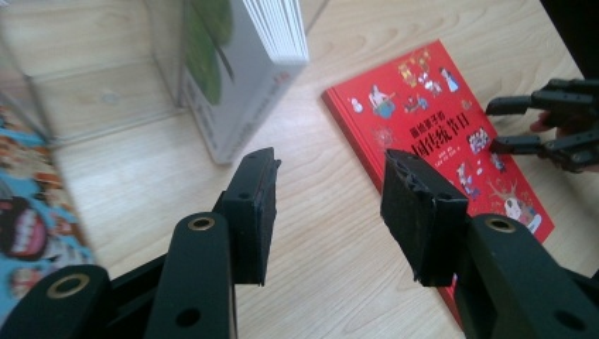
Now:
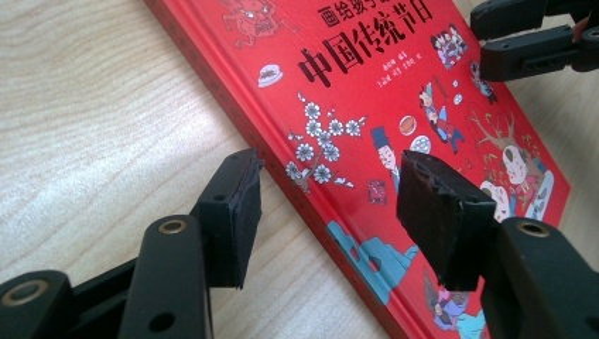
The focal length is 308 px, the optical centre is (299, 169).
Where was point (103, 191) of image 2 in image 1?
[336, 156]
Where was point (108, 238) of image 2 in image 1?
[337, 171]
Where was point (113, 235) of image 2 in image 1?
[338, 171]
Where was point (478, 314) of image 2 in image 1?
hidden
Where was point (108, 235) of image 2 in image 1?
[337, 171]
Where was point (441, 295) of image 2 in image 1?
hidden
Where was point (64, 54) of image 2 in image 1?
[326, 109]
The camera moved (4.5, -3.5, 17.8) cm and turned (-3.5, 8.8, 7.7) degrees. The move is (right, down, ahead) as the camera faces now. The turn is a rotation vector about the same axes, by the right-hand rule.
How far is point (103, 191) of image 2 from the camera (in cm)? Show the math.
In image 1: (336, 156)
Lens distortion: small
Corrected for the turn = (336, 156) rotated by (3.5, -8.8, -7.7) degrees = (285, 136)
Parallax in x = 285 − 103 = 182 px
Pixels from centre = 285 − 299 = -14 px
Depth = (focal length × move right − pixels from centre × move ahead) / parallax = (308 × 4.5 − (-14) × 17.8) / 182 = (1386 − (-249.2)) / 182 = 1635.2 / 182 = 9.0 cm
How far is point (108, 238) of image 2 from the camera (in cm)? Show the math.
In image 1: (337, 171)
Lens distortion: small
Corrected for the turn = (337, 171) rotated by (3.5, -8.8, -7.7) degrees = (288, 150)
Parallax in x = 288 − 108 = 180 px
Pixels from centre = 288 − 299 = -11 px
Depth = (focal length × move right − pixels from centre × move ahead) / parallax = (308 × 4.5 − (-11) × 17.8) / 180 = (1386 − (-195.8)) / 180 = 1581.8 / 180 = 8.8 cm
